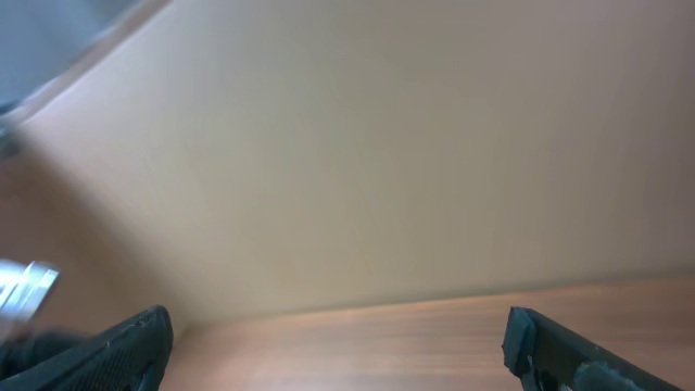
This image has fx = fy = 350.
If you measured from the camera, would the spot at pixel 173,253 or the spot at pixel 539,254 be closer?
The spot at pixel 539,254.

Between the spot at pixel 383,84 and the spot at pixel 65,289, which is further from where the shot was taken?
The spot at pixel 65,289.

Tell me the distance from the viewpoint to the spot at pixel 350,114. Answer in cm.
Roughly 62.8 centimeters.

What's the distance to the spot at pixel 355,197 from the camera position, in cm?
Roughly 71.5 centimeters.

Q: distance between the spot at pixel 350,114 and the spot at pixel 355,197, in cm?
Roughly 17.2 centimeters.

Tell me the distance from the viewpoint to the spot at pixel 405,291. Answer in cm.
Roughly 80.3 centimeters.

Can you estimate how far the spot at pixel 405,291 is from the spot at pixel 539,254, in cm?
Roughly 29.3 centimeters.

